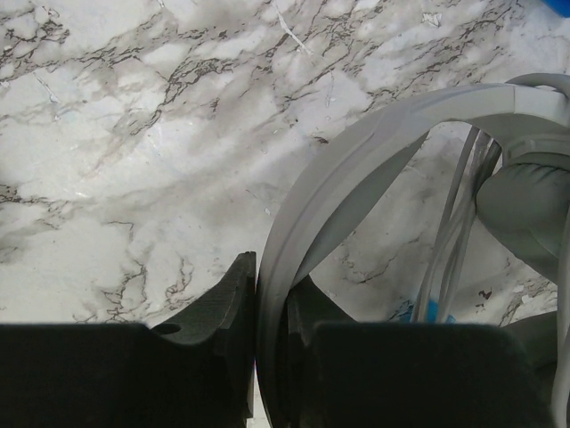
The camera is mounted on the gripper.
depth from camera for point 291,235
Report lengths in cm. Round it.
10 centimetres
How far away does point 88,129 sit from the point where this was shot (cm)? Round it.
19 centimetres
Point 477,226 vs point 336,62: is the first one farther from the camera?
yes
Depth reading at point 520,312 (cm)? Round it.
26 centimetres
